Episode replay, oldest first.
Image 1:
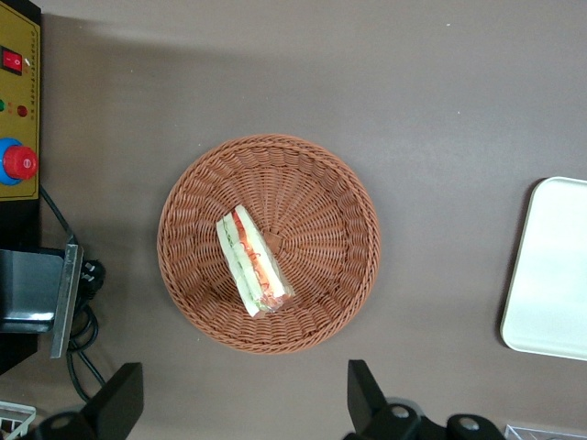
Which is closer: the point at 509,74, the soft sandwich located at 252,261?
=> the soft sandwich located at 252,261
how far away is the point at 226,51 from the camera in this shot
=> about 49.1 centimeters
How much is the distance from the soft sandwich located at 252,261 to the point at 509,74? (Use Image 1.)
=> about 44.0 centimeters
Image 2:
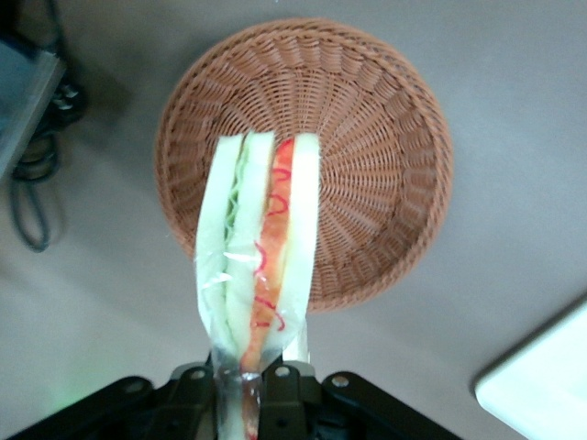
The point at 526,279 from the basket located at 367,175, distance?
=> about 23.6 centimeters
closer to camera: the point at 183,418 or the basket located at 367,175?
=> the point at 183,418
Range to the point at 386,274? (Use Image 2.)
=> about 37.5 centimeters
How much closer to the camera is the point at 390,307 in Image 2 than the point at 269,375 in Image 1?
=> 8.8 centimeters
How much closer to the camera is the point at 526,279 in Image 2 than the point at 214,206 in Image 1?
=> 7.8 centimeters
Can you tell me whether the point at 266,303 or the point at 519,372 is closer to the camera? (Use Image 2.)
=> the point at 266,303
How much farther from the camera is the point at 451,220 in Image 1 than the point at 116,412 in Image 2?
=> 41.9 centimeters
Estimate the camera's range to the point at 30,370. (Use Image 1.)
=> about 54.2 centimeters
